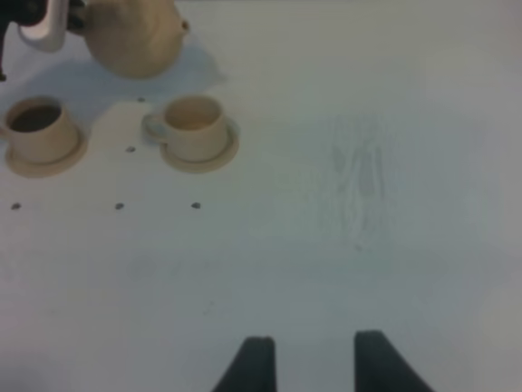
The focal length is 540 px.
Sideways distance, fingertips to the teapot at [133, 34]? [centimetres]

13.0 centimetres left

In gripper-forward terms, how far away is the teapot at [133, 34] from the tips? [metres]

0.379 metres

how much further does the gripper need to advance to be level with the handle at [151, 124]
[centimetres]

40.9 centimetres

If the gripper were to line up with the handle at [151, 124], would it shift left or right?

left

